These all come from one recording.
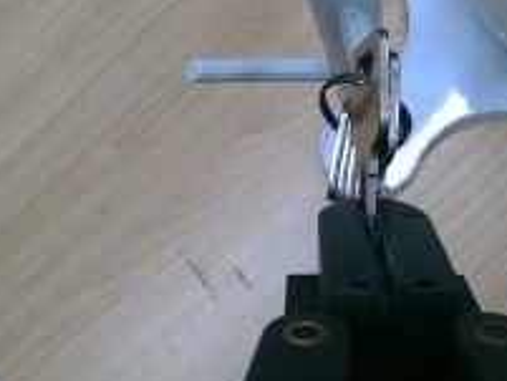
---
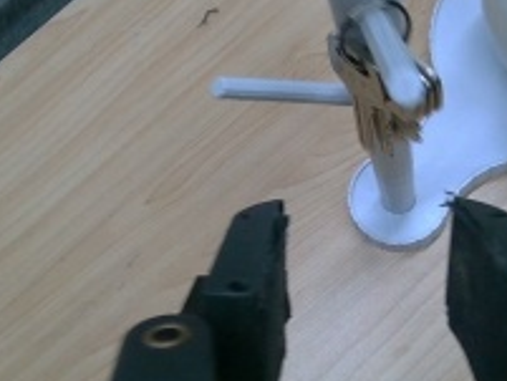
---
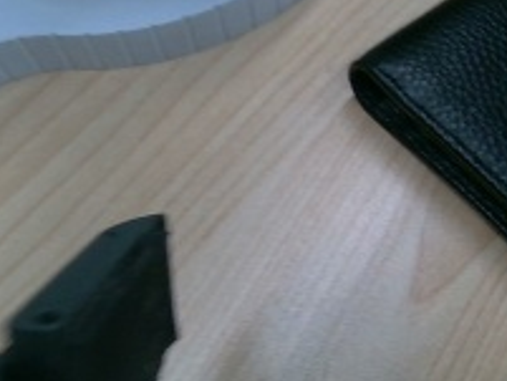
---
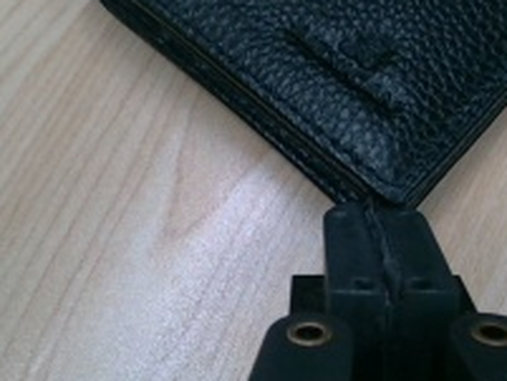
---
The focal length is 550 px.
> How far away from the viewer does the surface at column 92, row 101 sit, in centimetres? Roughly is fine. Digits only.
13
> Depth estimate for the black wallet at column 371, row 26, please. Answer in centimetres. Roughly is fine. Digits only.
11
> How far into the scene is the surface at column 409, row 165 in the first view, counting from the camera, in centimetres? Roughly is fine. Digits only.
31
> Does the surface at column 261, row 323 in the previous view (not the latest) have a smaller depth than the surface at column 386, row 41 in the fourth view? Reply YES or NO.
NO
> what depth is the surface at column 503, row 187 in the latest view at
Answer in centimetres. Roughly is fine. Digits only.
12
